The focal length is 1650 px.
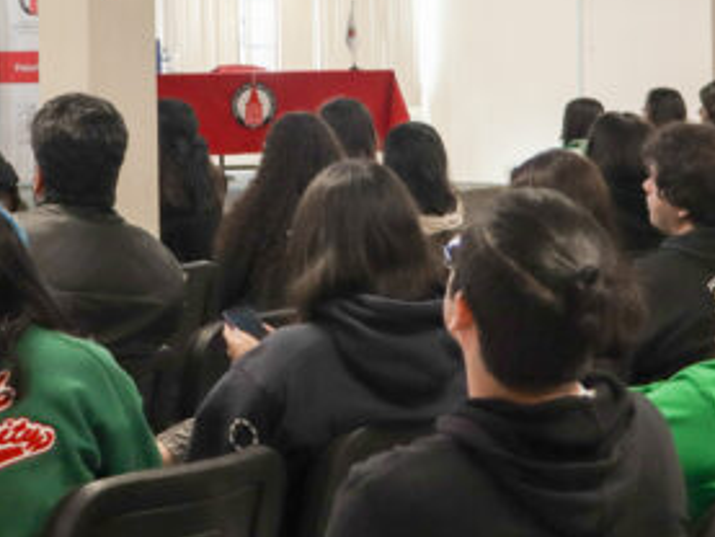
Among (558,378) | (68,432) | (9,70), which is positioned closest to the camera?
(558,378)

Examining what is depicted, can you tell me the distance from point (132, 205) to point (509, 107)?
10987mm

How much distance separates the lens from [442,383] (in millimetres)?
2687

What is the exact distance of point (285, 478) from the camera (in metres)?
2.62

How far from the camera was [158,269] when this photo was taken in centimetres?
377

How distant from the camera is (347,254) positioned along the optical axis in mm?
2679

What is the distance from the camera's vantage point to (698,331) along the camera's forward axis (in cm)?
335

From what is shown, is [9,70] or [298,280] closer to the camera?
[298,280]

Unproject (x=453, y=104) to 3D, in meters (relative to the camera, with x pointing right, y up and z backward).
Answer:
(1.06, 1.81, -18.15)

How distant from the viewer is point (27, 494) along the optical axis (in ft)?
7.71

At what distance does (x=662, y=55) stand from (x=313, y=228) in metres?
14.0

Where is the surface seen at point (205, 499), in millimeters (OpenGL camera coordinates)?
(-219, -333, -2409)

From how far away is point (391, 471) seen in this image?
5.62ft

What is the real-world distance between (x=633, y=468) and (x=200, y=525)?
2.75ft

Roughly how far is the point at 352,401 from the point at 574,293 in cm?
91

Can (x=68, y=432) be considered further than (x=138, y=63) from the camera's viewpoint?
No

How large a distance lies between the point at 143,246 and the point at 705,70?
43.3 feet

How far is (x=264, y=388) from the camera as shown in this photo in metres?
2.59

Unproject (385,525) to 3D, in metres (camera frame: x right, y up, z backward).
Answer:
(0.03, -0.26, -1.69)

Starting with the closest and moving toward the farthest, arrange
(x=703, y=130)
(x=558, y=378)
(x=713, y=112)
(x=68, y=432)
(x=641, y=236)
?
(x=558, y=378)
(x=68, y=432)
(x=703, y=130)
(x=641, y=236)
(x=713, y=112)

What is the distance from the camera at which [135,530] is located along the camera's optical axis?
235cm

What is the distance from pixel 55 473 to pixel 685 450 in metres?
0.89

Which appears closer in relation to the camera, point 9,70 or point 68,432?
point 68,432
